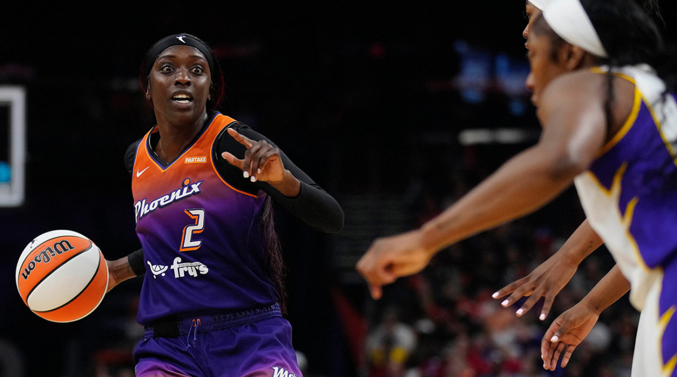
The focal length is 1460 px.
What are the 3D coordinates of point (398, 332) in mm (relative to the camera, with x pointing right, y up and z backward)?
(884, -2133, -21719)

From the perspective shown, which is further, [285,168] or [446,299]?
[446,299]

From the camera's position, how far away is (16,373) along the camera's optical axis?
22953mm

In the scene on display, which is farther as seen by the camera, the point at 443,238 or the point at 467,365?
the point at 467,365

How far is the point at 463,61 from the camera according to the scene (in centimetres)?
3175

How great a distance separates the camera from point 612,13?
4.23m

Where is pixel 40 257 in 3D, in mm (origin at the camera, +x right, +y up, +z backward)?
(-1451, -334, -7117)

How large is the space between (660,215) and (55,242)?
3.97 metres

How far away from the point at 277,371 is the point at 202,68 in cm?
166

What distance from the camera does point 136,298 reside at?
78.9 feet

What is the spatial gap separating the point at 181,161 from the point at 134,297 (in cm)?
1818

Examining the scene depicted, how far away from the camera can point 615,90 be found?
3.98 metres

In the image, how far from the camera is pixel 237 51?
95.0 feet

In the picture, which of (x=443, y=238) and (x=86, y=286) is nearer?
(x=443, y=238)

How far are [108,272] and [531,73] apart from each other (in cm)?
333

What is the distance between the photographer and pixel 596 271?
2302cm

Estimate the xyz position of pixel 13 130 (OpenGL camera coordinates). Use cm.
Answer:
(-356, 63, -1602)

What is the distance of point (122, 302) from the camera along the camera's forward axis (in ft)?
80.8

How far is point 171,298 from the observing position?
6.24 m

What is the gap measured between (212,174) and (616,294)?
6.04 ft

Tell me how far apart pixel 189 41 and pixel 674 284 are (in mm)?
3577

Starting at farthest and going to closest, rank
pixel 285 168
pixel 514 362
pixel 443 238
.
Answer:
pixel 514 362, pixel 285 168, pixel 443 238

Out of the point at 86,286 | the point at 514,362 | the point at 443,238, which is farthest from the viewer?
the point at 514,362
